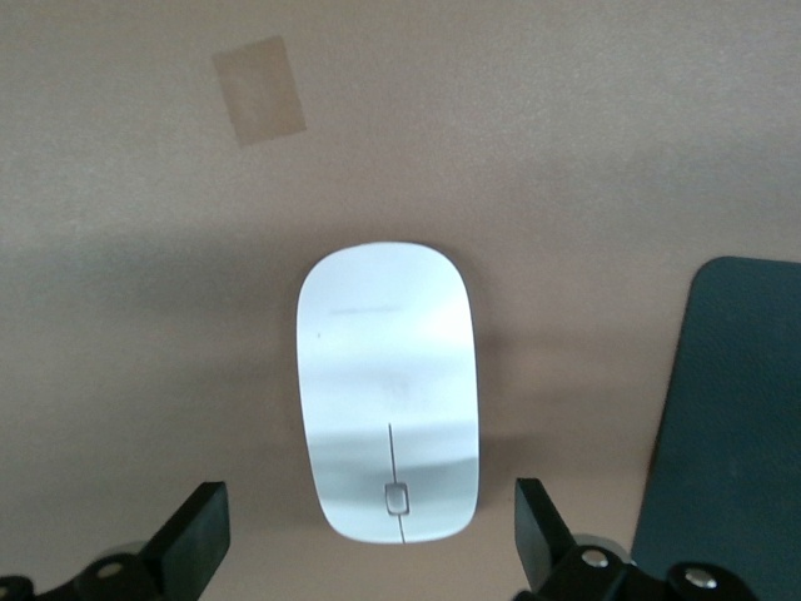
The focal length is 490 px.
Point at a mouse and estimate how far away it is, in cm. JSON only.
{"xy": [391, 408], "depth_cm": 15.9}
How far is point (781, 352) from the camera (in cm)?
17.4
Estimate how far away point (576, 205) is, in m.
0.163
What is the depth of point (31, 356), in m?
0.177
